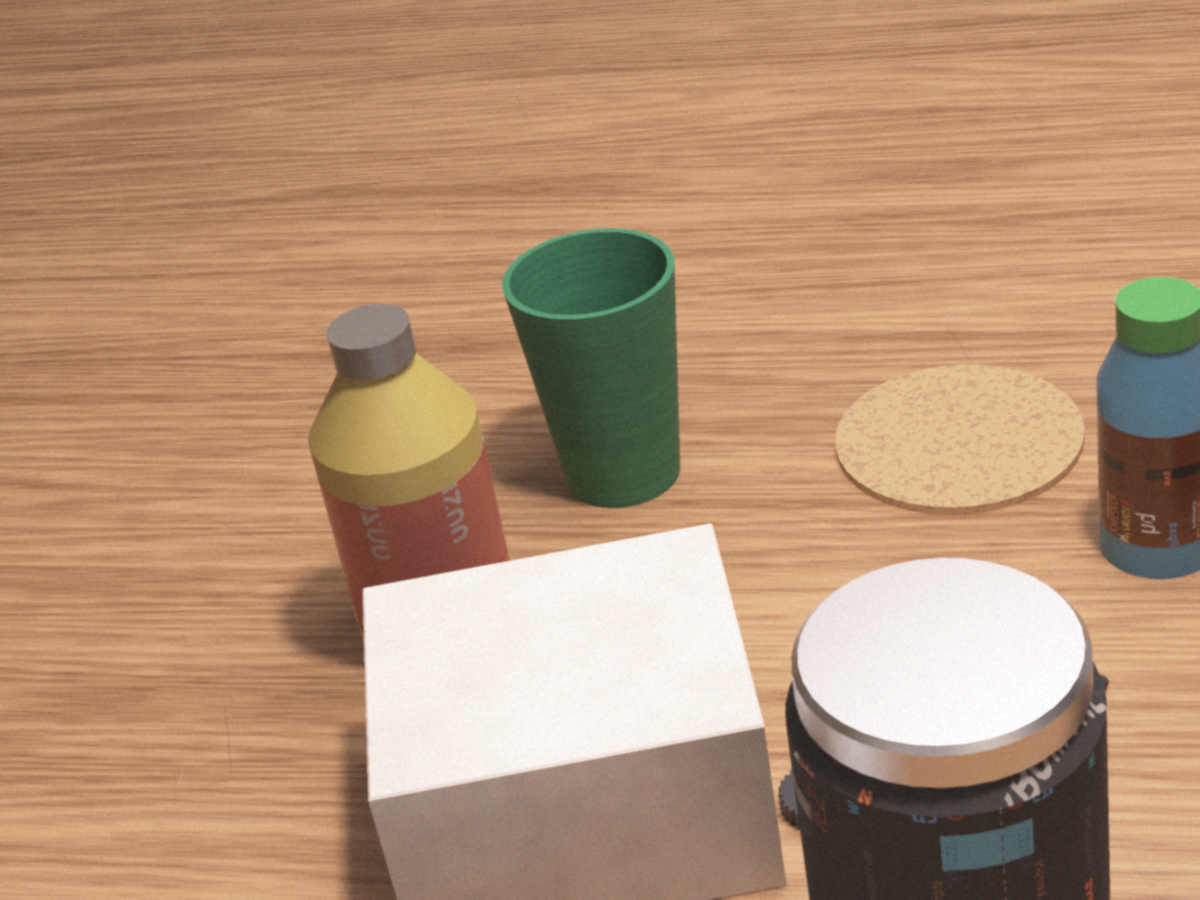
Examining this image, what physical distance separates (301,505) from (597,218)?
10.07 inches

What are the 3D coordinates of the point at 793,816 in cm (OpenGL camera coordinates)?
(6.5, -12.3, -72.0)

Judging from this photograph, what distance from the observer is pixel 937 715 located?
1.816 feet

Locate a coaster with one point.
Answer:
(960, 439)

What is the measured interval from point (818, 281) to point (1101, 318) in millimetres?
136

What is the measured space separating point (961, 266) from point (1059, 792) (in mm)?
479

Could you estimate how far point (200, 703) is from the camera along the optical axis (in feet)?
2.698

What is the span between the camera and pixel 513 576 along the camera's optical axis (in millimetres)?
740

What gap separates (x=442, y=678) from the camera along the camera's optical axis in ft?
2.300

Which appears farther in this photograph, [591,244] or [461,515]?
[591,244]

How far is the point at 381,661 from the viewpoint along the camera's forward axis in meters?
0.713

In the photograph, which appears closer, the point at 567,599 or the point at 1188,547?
the point at 567,599

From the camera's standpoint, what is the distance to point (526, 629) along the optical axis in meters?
0.715

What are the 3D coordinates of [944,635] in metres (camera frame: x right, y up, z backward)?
(0.093, -0.050, -0.578)

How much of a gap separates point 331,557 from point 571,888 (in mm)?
242

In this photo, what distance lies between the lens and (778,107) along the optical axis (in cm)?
116.3

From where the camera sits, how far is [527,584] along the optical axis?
28.94 inches
